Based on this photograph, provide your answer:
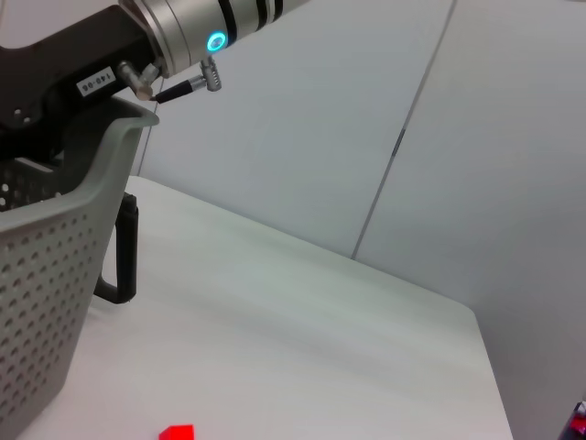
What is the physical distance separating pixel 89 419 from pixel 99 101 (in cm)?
19.9

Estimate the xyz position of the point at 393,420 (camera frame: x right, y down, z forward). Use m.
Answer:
(0.090, 0.167, 0.476)

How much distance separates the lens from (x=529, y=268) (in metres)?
0.82

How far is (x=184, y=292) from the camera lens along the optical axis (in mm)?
563

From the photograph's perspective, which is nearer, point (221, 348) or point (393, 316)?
point (221, 348)

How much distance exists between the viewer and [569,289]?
0.81 metres

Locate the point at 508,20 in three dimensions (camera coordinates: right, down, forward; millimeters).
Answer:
(304, -278, 772)

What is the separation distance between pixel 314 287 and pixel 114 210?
1.335ft

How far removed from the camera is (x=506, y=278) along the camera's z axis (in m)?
0.83

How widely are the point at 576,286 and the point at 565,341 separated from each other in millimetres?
85

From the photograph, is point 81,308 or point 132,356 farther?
point 132,356

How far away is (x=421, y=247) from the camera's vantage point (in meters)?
0.85

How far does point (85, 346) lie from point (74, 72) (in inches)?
8.16

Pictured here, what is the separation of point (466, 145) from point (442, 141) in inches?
1.32

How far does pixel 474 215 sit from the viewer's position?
825mm

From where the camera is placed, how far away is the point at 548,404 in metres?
0.85

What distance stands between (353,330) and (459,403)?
13.1 cm

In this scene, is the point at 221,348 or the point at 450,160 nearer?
the point at 221,348

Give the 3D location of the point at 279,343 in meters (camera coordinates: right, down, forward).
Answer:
(-0.007, 0.114, 0.531)

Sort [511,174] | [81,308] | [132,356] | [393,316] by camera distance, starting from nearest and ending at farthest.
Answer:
[81,308] < [132,356] < [393,316] < [511,174]

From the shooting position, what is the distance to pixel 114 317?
476 mm

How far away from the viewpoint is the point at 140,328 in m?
0.47

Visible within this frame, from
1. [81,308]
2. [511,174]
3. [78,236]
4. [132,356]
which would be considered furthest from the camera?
[511,174]
